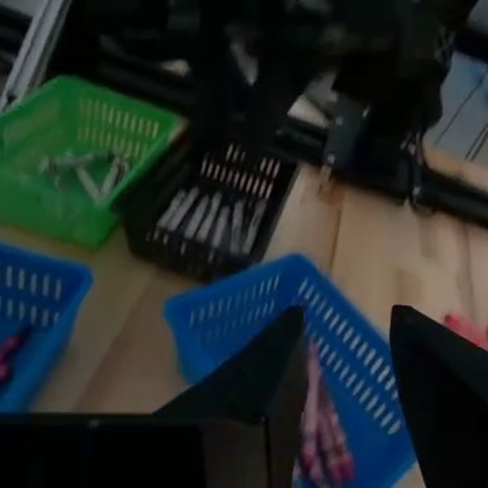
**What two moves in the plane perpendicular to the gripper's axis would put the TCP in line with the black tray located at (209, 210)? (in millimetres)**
left 101 millimetres and down 55 millimetres

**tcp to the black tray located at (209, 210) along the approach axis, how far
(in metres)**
0.293 metres

